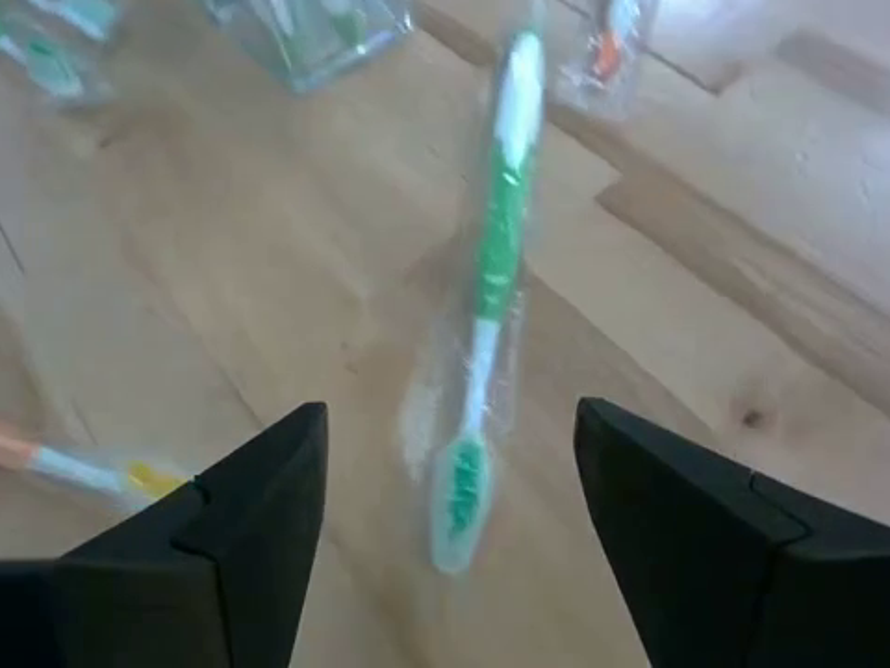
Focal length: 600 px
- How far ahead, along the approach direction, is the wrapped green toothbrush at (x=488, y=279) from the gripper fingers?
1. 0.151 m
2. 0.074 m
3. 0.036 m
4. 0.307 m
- 2
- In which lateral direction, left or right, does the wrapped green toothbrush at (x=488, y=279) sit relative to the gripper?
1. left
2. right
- 2
